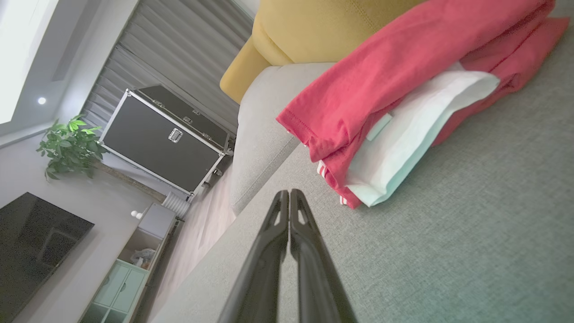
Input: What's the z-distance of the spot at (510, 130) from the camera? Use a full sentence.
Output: The camera is separated from the spot at (510, 130) by 5.4 in.
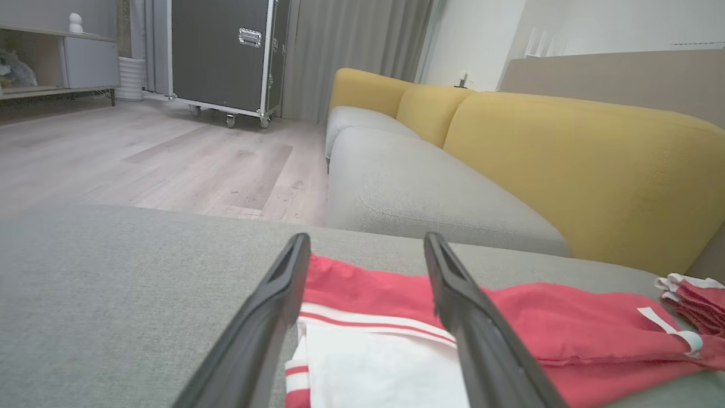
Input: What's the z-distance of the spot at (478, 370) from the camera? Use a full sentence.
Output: The camera is separated from the spot at (478, 370) by 2.4 in.
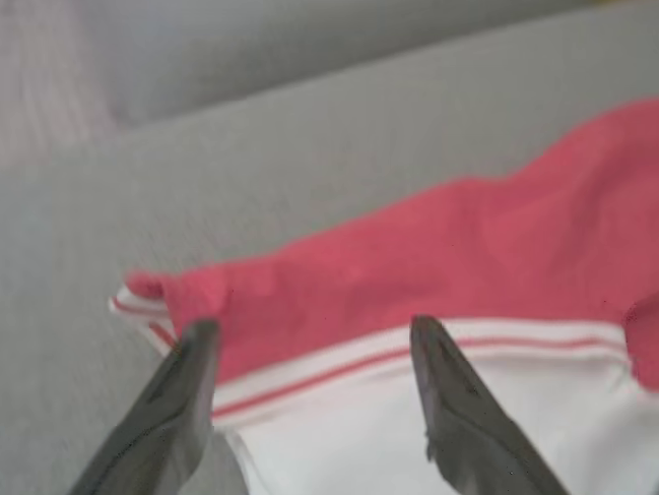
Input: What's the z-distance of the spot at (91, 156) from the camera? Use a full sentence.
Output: The camera is separated from the spot at (91, 156) by 11.8 in.
